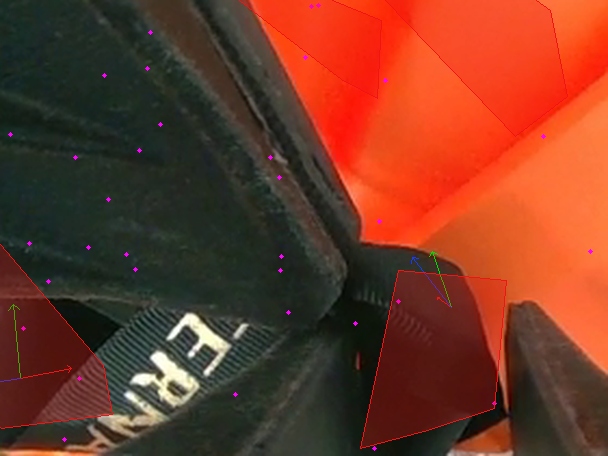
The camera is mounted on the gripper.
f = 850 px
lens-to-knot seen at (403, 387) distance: 5.2 inches
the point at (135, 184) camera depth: 3.8 inches
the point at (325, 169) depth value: 4.3 inches
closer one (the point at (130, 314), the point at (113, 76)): The point at (113, 76)
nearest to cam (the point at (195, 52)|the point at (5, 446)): The point at (195, 52)
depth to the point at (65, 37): 3.2 inches
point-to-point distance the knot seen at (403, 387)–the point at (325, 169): 1.6 inches
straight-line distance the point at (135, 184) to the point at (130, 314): 2.4 inches
